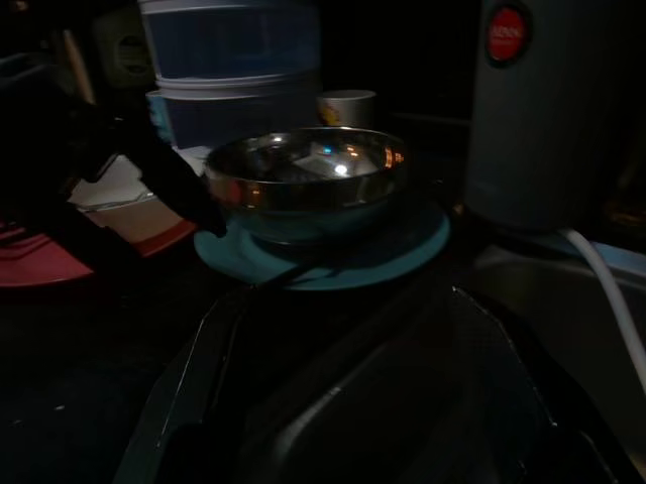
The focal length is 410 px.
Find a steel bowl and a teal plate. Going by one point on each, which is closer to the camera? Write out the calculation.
Steel bowl: at (299, 201), depth ≈ 27.9 cm
Teal plate: at (416, 236), depth ≈ 33.5 cm
Compare the depths: 27.9 < 33.5
Closer to the camera: steel bowl
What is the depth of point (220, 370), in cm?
7.4
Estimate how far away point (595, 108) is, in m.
0.302
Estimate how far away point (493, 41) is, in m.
0.314
